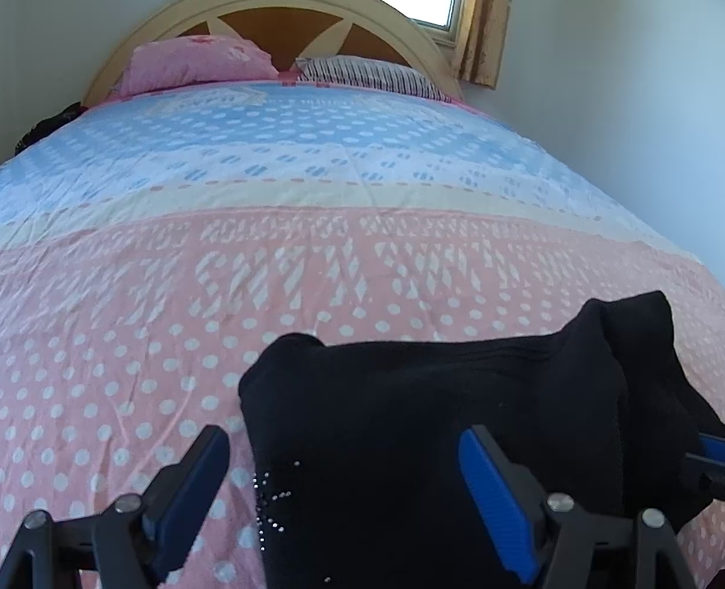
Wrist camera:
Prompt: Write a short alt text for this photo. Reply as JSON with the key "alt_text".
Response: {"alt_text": "Gripper jaws in front of a black piece of clothing on a bed with a pink and blue patterned cover"}

Prompt: Checking: how far is the pink polka-dot bedspread located at (89,347) from my camera right now? Use a full sentence.
Response: The depth of the pink polka-dot bedspread located at (89,347) is 18.3 cm.

Prompt: I want to know how far the point located at (441,423) is from the camera. Use a full sentence.
Response: The point located at (441,423) sits 14.6 cm from the camera.

Prompt: Measure the straight-line distance from the spot at (78,502) to the point located at (441,423). Use a full sentence.
Response: The distance of the spot at (78,502) from the point located at (441,423) is about 17.9 cm.

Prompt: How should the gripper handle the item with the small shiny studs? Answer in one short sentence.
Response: Pinch a fold of the fabric gently and lift it slowly, keeping the jaws off the studs.

Prompt: Give an estimate of the distance between the spot at (472,438) and the pink polka-dot bedspread located at (89,347). Use a full sentence.
Response: The distance from the spot at (472,438) to the pink polka-dot bedspread located at (89,347) is 22.8 cm.

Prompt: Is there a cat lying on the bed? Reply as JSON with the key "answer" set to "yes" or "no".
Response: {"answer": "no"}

